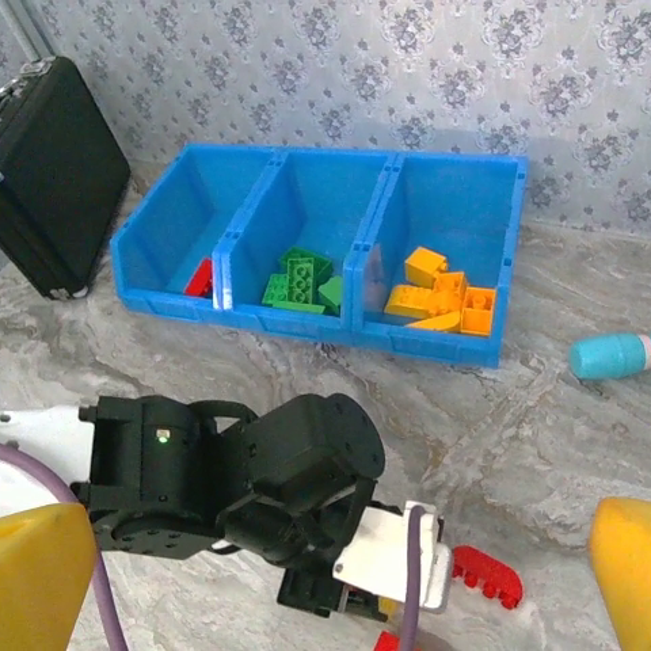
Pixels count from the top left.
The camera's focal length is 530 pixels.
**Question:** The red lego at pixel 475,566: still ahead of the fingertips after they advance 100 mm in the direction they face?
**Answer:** Yep

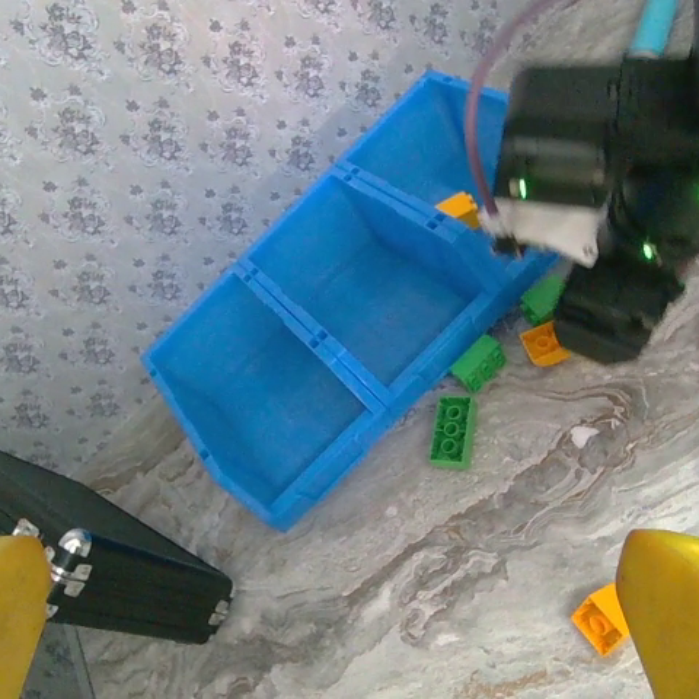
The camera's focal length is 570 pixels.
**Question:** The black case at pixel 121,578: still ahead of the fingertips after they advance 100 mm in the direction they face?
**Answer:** Yep

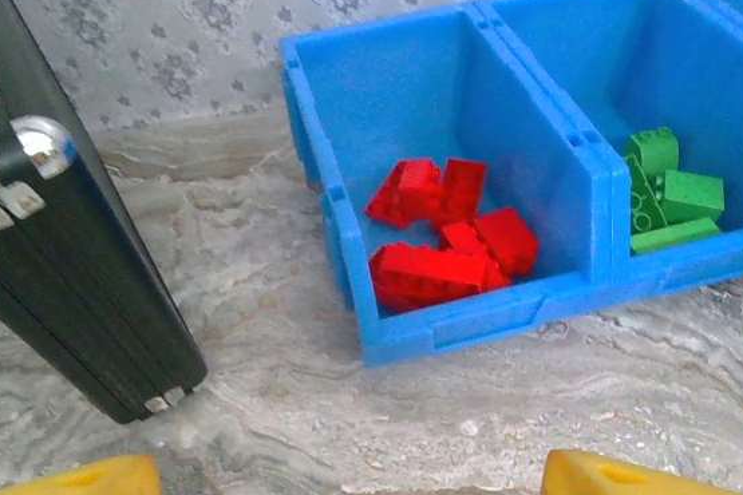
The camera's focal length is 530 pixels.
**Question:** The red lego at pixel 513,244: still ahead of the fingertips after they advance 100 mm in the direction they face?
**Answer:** Yep

